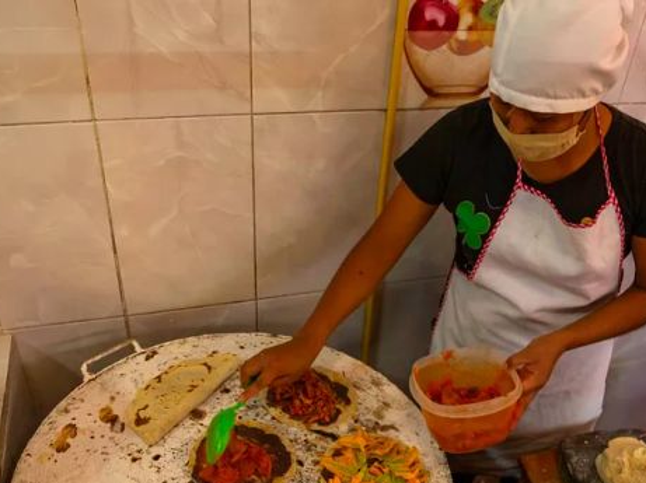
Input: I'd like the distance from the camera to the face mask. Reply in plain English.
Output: Estimated at 3.9 ft.
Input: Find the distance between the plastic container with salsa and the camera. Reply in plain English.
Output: It's roughly 4.4 ft from the lens.
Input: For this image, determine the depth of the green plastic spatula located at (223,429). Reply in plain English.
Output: That's 4.1 ft.
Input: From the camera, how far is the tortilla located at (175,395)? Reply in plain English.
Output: Around 4.4 ft.
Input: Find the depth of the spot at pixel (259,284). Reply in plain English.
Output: 5.2 ft, roughly.
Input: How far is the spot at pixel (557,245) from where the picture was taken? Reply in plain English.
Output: The depth is 4.5 ft.
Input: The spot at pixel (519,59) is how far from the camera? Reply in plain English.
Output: The camera is 3.7 ft from the spot at pixel (519,59).
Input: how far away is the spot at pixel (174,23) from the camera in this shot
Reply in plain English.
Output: About 4.1 ft.
